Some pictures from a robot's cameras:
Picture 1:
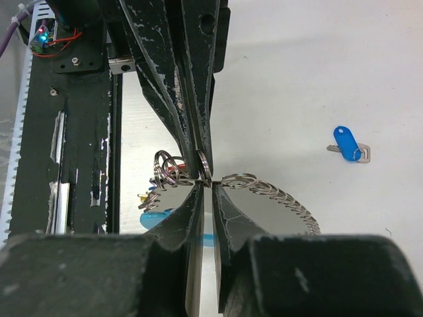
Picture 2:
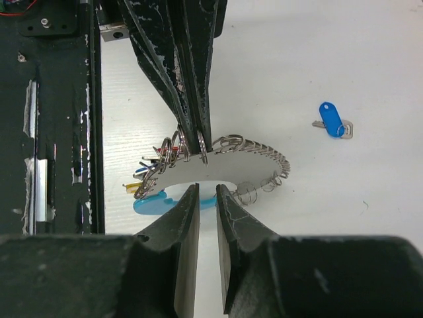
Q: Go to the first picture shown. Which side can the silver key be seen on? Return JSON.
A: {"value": "right"}
